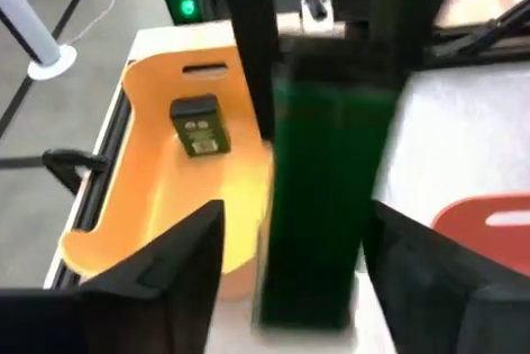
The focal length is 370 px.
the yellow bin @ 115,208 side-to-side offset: 17 centimetres to the left.
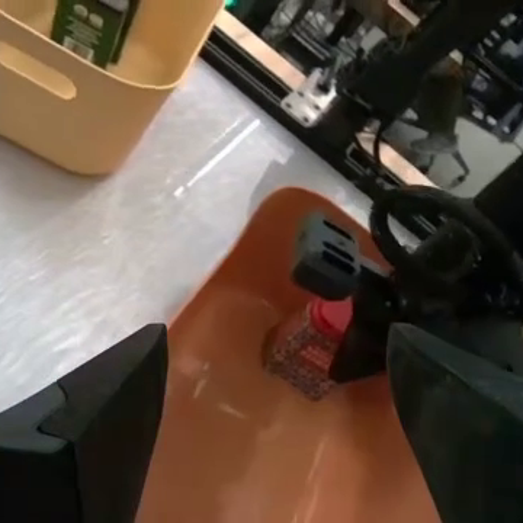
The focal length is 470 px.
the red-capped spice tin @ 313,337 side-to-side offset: 4 centimetres to the right.
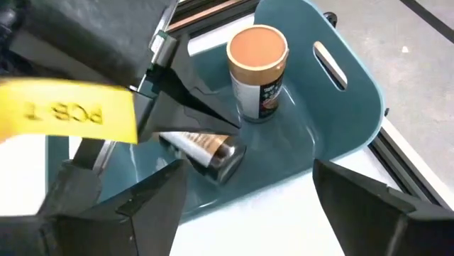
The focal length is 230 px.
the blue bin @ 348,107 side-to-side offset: 10 centimetres to the right.
